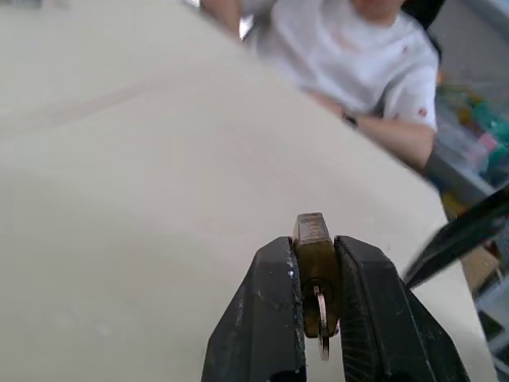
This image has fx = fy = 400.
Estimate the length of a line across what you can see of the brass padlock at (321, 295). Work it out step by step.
Real size ≈ 3.6 cm
Endpoints: (310, 214), (329, 348)
Size in the image = sqrt((329 - 310)^2 + (348 - 214)^2) = 135 px
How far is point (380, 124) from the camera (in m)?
0.831
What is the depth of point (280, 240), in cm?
9.4
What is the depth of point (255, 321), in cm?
6.5
